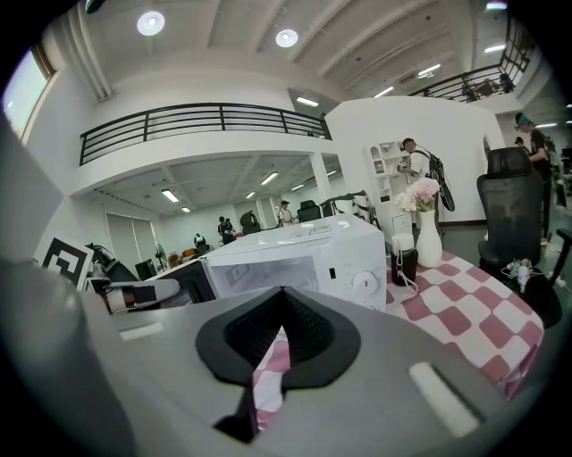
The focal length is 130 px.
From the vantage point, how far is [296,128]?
114.85 inches

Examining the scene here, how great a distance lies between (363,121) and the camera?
220.3cm

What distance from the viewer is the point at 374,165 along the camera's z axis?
231.1 cm

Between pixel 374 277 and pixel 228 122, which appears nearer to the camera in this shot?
pixel 374 277

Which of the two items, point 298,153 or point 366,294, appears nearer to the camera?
point 366,294

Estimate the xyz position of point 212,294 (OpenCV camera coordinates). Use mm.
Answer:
(-216, 194, 336)

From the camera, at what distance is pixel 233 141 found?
2.179m

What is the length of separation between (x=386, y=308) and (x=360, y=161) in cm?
311.9

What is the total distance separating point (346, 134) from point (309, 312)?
369.5 centimetres

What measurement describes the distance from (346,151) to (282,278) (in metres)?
3.378

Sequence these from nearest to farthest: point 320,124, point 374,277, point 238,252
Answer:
1. point 374,277
2. point 238,252
3. point 320,124

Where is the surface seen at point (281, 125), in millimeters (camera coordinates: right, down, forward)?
(-149, -2421, 2771)

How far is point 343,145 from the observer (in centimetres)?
285.5

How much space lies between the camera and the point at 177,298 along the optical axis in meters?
0.259

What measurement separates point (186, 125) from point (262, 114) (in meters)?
1.634

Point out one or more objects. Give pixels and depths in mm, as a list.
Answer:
- microwave [304,254]: 254 mm

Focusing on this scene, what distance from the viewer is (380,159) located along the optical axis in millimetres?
2152

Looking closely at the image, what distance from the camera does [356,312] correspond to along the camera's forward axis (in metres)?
0.066
